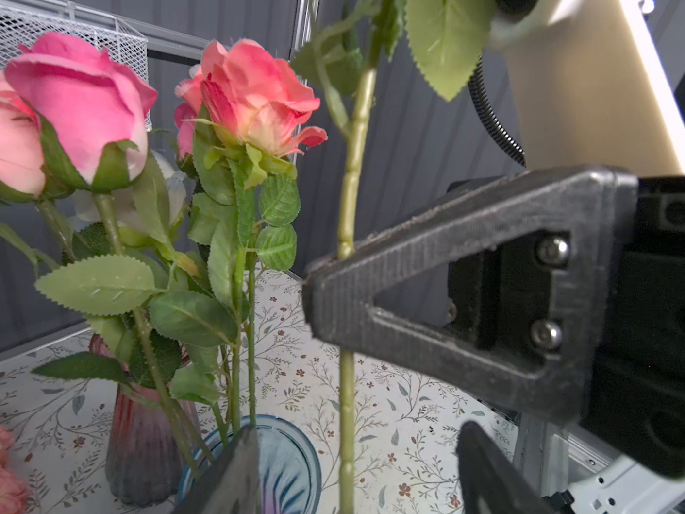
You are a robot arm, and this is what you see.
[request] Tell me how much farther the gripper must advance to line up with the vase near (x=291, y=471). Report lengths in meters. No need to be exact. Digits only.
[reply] 0.11
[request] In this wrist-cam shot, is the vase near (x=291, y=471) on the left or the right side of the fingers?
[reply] left
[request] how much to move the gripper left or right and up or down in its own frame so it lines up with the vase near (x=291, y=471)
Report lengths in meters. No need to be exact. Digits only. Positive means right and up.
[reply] -0.05, -0.19
